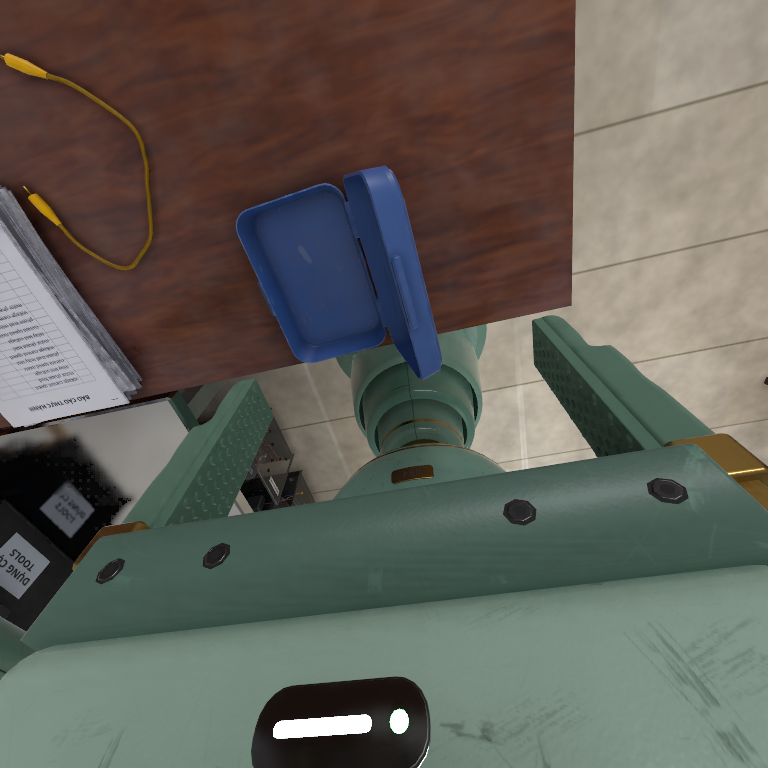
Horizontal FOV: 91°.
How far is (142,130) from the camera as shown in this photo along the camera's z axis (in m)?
0.43

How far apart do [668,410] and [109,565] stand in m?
0.12

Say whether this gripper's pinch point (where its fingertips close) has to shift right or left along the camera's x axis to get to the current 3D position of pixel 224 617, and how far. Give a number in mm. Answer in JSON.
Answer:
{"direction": "left", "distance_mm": 26}

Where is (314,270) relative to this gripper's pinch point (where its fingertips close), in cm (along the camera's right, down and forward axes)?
(-9.8, -14.9, 35.5)

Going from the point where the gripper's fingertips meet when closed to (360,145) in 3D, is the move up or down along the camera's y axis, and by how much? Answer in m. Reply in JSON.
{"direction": "up", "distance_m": 0.273}

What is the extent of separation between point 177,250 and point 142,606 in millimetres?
546

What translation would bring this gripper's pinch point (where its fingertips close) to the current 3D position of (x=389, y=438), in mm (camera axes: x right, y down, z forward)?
(8, 113, 590)

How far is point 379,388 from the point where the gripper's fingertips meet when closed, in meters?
0.68

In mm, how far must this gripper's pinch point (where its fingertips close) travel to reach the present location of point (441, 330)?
416

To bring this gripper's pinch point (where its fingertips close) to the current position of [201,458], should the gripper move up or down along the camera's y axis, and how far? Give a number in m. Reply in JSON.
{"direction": "down", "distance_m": 0.028}

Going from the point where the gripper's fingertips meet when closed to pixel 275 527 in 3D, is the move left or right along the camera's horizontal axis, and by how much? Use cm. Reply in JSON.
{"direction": "left", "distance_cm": 2.2}

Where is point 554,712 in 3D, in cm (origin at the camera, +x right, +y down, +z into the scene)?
(1.6, 3.2, 3.6)

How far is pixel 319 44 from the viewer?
39.1cm

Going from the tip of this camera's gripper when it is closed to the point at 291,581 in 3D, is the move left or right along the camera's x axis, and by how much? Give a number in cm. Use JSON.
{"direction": "left", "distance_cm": 1.7}

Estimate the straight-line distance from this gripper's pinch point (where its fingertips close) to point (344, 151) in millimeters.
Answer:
396

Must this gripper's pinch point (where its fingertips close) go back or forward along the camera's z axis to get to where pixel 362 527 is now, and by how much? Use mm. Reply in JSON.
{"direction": "back", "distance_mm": 91}

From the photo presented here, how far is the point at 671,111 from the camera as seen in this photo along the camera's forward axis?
1.02 meters

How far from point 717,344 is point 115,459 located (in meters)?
1.88

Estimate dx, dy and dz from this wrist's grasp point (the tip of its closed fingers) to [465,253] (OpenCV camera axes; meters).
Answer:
(0.105, -0.168, 0.344)

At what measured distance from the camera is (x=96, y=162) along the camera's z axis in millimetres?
450
